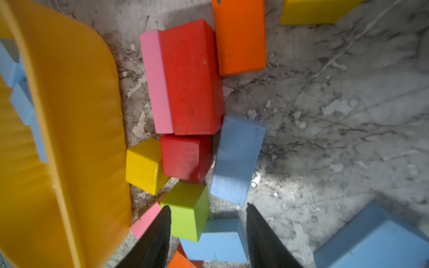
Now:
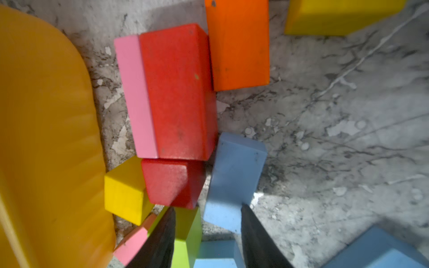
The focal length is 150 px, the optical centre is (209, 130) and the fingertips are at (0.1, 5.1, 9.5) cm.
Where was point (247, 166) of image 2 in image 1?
[248, 141]
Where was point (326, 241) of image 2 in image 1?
[326, 219]
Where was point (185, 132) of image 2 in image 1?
[196, 109]
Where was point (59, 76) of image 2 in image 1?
[95, 66]
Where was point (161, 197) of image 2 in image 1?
[174, 170]
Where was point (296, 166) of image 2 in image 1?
[294, 144]
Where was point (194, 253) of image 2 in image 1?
[201, 228]
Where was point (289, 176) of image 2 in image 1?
[288, 154]
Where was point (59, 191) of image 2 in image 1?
[91, 160]
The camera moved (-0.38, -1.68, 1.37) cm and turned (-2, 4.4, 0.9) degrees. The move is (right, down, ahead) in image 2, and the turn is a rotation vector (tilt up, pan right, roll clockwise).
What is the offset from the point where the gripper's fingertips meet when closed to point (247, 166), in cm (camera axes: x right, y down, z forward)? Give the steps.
Match in image 1: (248, 141)
Lens distortion: small
Corrected for the turn = (248, 141) rotated by (2, -4.4, -0.9) degrees = (236, 135)
Shift in y = 135 - 166 = -31 px
Pixels from centre = 135 - 130 = 5 px
Depth = (focal length * move down - pixels from centre * move ahead) / shift = (150 * (-1.68) - 5 * 1.37) / (-31) = (-252 - 6.85) / (-31) = -258.85 / (-31) = 8.4 cm
Right of the camera = (x - centre x) * depth / focal length = (247 - 209) * 8.4 / 150 = 2.1 cm
Down from the camera = (y - centre y) * depth / focal length = (166 - 130) * 8.4 / 150 = 2.0 cm
From the fingertips = (right, down, depth) - fingertips = (2.1, 2.0, 8.4) - (0.1, 5.1, 9.5) = (2.0, -3.1, -1.1) cm
If I closed now, would that point be between the fingertips? no
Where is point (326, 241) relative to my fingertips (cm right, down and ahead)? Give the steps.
Match in image 1: (326, 219)
Lens distortion: small
Corrected for the turn = (326, 219) rotated by (2, -4.4, -0.9) degrees = (308, 206)
Shift in y = 206 - 241 = -35 px
Pixels from centre = 206 - 130 = 76 px
Depth = (focal length * move down - pixels from centre * move ahead) / shift = (150 * (-1.68) - 76 * 1.37) / (-35) = (-252 - 104.12) / (-35) = -356.12 / (-35) = 10.2 cm
Right of the camera ≈ 8.0 cm
Down from the camera ≈ 7.1 cm
From the fingertips = (right, down, depth) - fingertips = (8.0, 7.1, 10.2) - (0.1, 5.1, 9.5) = (7.9, 2.0, 0.7) cm
If I closed now, would that point be between the fingertips? no
